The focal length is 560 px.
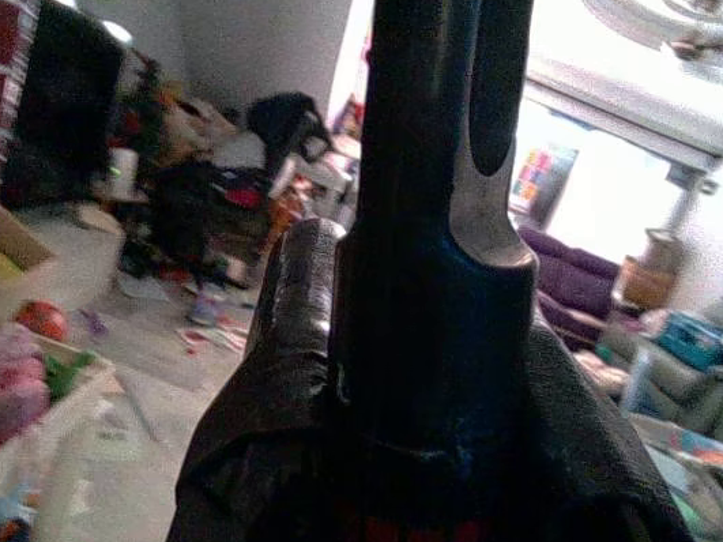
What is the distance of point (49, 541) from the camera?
1.02 meters

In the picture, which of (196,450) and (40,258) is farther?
(40,258)

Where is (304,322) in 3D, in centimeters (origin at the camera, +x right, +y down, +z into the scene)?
(-0.7, 0.7, 7.2)

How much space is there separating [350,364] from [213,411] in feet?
0.06

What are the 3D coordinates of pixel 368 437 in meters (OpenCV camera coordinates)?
(0.001, 0.018, 0.060)

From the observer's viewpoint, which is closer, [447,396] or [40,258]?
[447,396]

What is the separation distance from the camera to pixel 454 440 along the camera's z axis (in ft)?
0.19

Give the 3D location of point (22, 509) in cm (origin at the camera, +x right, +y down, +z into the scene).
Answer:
(-63.7, 44.9, 102.9)

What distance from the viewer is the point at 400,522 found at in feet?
0.20

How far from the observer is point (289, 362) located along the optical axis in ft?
0.21

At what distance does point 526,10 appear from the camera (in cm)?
6.2

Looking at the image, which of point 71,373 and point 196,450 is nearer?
point 196,450

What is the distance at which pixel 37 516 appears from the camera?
3.304ft

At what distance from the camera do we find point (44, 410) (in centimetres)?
81.5

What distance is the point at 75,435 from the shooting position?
990 millimetres

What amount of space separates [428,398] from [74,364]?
3.427 ft

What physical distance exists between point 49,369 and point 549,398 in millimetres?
1044

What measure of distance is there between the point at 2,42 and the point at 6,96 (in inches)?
1.49

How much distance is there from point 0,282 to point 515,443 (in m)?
0.98

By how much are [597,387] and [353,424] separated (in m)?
0.03

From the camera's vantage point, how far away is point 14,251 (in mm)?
928
